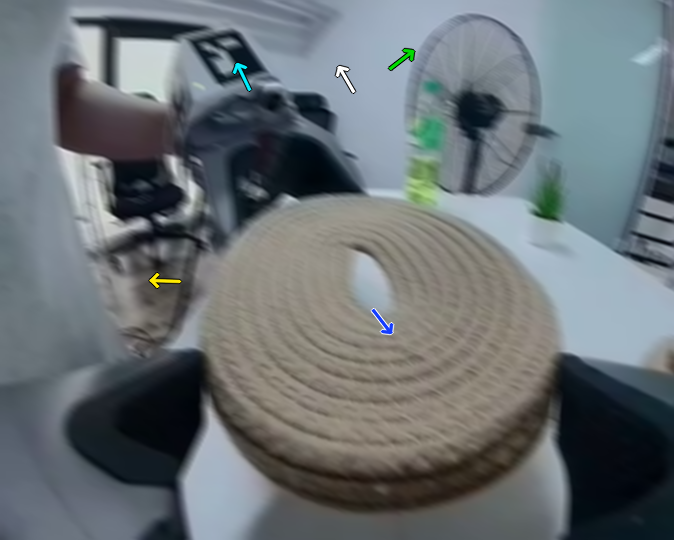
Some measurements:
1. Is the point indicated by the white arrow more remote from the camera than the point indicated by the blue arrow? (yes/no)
Yes
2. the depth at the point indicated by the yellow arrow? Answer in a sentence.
Its depth is about 1.757 m.
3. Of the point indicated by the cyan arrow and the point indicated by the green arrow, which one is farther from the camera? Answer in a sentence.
That would be the point indicated by the green arrow.
